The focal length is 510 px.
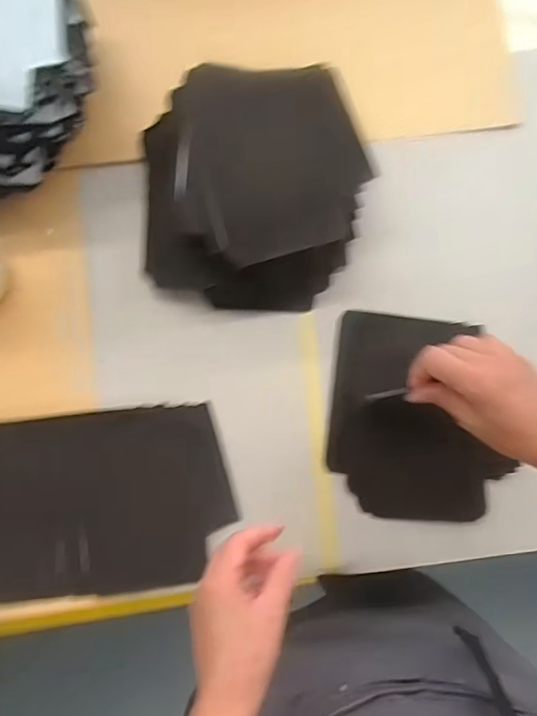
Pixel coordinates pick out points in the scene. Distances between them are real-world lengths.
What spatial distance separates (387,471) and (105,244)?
37.0 cm

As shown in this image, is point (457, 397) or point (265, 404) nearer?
point (457, 397)

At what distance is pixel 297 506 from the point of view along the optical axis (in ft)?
1.669

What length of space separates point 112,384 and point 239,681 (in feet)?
0.972

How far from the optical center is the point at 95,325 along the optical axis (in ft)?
1.747

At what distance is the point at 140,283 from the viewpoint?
52.7 centimetres

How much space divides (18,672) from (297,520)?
117.2cm

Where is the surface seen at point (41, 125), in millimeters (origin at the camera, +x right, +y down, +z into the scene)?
(-204, -208, 458)

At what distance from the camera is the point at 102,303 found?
1.729 feet

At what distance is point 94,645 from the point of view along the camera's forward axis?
4.500 ft

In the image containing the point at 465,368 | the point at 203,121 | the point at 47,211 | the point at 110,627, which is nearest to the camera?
the point at 465,368

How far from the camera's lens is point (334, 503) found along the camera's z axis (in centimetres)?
51.2

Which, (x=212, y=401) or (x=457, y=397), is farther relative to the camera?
(x=212, y=401)

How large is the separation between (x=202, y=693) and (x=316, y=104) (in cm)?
49.8

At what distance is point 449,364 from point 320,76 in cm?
29.6

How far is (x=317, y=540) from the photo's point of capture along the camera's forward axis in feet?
1.649

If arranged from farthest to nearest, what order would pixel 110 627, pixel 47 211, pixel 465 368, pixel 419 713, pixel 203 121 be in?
pixel 110 627 → pixel 47 211 → pixel 203 121 → pixel 465 368 → pixel 419 713

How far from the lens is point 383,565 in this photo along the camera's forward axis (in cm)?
50.4

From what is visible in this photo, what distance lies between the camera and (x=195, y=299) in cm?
52.7

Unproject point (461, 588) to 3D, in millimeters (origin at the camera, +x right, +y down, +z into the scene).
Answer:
(264, 316, 699)

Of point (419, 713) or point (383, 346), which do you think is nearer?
point (419, 713)

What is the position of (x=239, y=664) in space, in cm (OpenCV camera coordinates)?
(-2.0, 21.4, 35.7)

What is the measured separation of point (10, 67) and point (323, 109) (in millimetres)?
283
